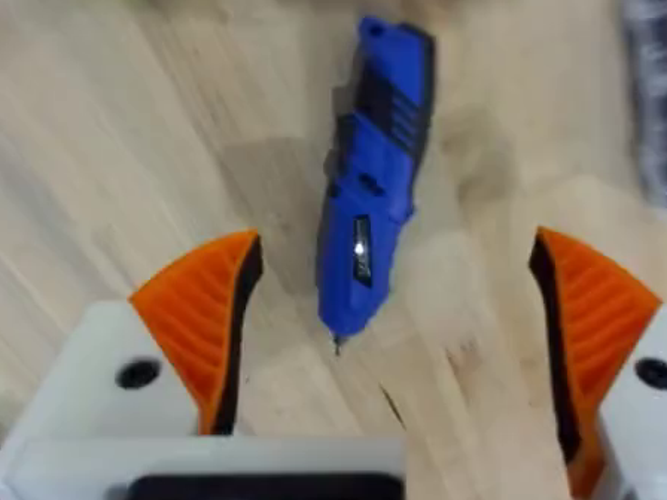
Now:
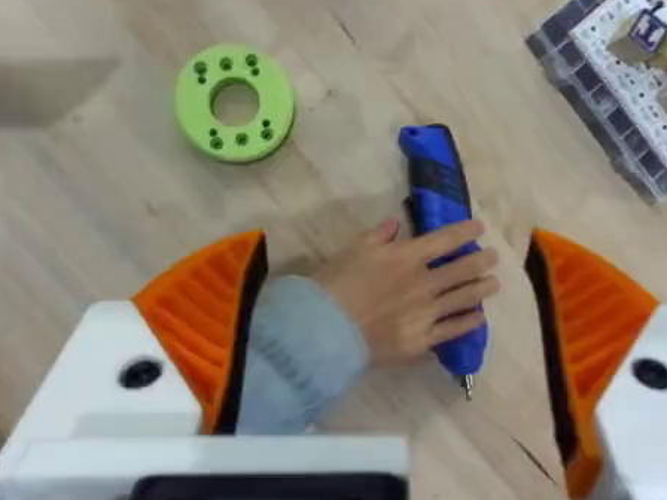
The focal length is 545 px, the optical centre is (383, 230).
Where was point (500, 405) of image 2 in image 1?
[375, 349]
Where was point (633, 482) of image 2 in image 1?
on the gripper
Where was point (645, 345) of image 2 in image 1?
on the gripper
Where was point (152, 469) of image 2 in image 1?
on the gripper
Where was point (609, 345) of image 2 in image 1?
on the gripper
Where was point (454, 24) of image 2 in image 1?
out of view
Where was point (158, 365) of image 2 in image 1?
on the gripper
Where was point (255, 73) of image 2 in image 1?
out of view
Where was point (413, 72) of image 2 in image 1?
out of view
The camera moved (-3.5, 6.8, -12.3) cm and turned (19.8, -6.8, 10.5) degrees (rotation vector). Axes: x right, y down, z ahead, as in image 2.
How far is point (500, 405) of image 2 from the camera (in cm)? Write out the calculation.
Same point in image 1: (375, 349)
Lens distortion: small
Corrected for the turn = (375, 349) rotated by (-19.8, 6.8, -10.5) degrees = (489, 566)
Disparity in y = 566 − 405 = 161 px
Pixels from centre = 566 − 230 = 336 px
Depth = (focal length × move down − pixels from centre × move ahead) ÷ disparity = (545 × 6.8 − 336 × (-12.3)) ÷ 161 = (3706 − (-4132.8)) ÷ 161 = 7838.8 ÷ 161 = 48.7 cm
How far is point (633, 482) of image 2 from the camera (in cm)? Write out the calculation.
Same point in image 1: it moves with the camera, so can't triangulate
Depth by eye ≈ 9.9 cm
